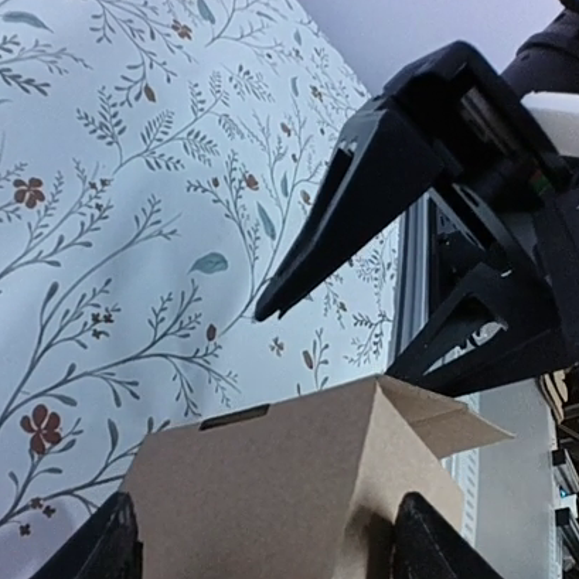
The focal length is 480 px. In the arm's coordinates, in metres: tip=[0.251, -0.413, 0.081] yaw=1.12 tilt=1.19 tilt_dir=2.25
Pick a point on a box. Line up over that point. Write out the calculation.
Box: at (266, 504)
Going straight down, the gripper lands at: (266, 521)
Gap right in the picture ≈ 0.005 m
Gap up in the picture ≈ 0.004 m
Picture right, in the arm's axes = (cos(yaw), sin(yaw)) = (cos(1.12), sin(1.12)) = (0.436, 0.900)
Picture up, in the arm's axes = (-sin(yaw), cos(yaw)) = (-0.900, 0.436)
Move = gap right · picture right + gap up · picture up = 0.005 · (0.436, 0.900) + 0.004 · (-0.900, 0.436) = (-0.001, 0.006) m
Goal = tip + move = (0.251, -0.413) + (-0.001, 0.006) = (0.250, -0.407) m
Length of the move = √((-0.001)² + 0.006²) = 0.006 m
Lined up to begin with (within 0.02 m)? 0.006 < 0.02, so yes
